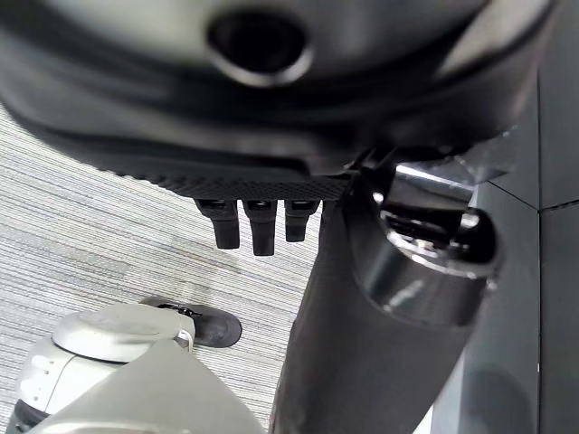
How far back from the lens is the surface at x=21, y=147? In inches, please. The depth is 19.2 inches.
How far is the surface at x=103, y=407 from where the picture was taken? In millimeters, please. Its depth is about 129 millimeters.
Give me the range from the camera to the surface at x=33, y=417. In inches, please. Close to 8.1 inches.
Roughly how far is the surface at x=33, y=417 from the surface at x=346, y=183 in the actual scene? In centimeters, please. Approximately 30.3 centimeters.
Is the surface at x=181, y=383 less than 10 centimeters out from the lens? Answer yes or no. no
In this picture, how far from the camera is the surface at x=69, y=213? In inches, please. 19.7 inches, roughly.
